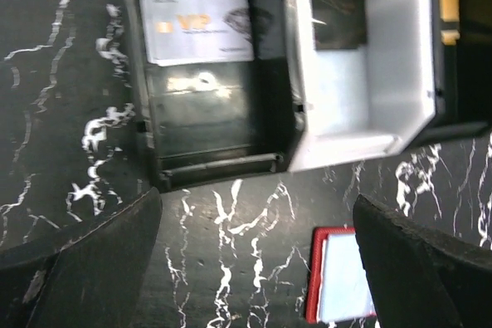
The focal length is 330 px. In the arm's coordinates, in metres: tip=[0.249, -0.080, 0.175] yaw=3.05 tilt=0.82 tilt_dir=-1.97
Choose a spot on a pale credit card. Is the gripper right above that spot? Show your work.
Pale credit card: at (194, 27)
Going straight down, the gripper lands at: (211, 166)
Gap right in the image ~ -0.009 m
Gap up in the image ~ 0.117 m
Image right, in the arm's axes = (cos(yaw), sin(yaw)) = (cos(3.05), sin(3.05)) = (-0.996, 0.091)
Image up, in the arm's axes = (-sin(yaw), cos(yaw)) = (-0.091, -0.996)
Move = gap right * image right + gap up * image up = -0.009 * (-0.996, 0.091) + 0.117 * (-0.091, -0.996) = (-0.002, -0.117) m
New position = tip + move = (0.249, -0.080) + (-0.002, -0.117) = (0.247, -0.197) m
Distance to move = sqrt((-0.002)**2 + (-0.117)**2) = 0.117 m
Lined up (within 0.02 m)? 0.117 >= 0.02, so no
